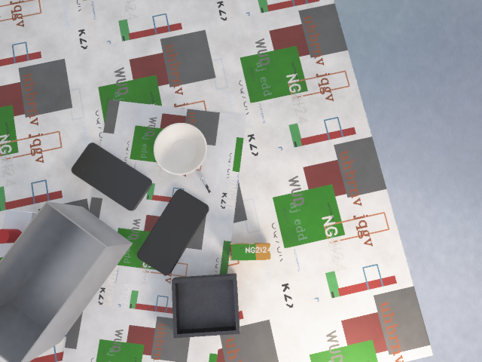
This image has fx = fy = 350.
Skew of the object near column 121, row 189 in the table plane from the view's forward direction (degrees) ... 58
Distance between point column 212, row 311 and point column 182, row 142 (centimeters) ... 32.1
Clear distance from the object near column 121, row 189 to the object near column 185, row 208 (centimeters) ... 4.7
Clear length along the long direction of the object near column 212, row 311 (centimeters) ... 10.3
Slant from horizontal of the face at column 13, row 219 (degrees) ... 0
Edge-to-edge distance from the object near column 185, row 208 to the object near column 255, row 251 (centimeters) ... 6.8
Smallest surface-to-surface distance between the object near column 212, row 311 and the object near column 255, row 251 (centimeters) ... 2.6
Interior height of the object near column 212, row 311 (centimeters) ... 2.7
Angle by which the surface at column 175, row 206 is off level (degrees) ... 0
